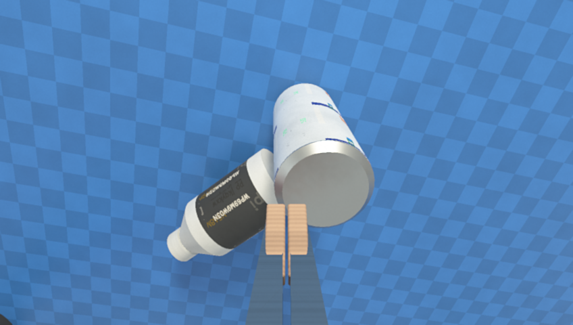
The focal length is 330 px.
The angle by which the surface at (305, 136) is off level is 90°.
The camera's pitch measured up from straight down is 26°.
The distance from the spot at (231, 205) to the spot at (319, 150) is 12.8cm.
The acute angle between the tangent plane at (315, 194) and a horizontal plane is 0°.
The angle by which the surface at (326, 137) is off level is 89°.
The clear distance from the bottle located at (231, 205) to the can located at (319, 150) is 1.8cm.
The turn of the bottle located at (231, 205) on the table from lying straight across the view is 37°.
